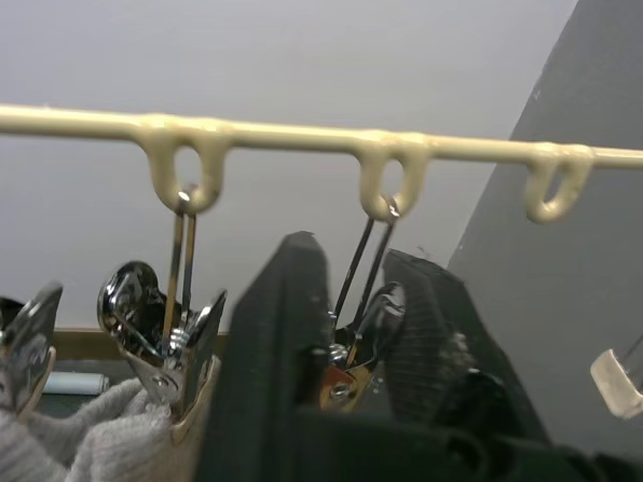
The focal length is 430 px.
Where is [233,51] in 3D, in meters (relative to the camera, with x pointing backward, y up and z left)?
(-0.605, 0.275, 0.128)

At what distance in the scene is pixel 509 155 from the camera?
4.82 inches

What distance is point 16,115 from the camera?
3.75 inches

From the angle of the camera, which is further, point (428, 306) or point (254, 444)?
point (428, 306)

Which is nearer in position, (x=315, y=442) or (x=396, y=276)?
(x=315, y=442)

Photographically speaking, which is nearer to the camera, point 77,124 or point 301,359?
point 301,359

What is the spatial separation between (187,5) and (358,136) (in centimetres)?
58.2

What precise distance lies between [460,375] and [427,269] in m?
0.027

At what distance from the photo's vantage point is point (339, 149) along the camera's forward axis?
0.103 metres

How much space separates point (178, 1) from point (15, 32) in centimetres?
21.4

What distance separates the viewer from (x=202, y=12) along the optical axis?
1.884 feet

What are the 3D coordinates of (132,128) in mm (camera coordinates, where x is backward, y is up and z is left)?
(-83, 22, 37)

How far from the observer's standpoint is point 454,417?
67 mm

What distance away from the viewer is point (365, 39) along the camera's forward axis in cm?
63.6

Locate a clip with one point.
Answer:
[352, 342]

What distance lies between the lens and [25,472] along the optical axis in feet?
0.342

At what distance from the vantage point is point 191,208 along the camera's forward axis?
0.328ft

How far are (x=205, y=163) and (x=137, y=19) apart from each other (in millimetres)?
601
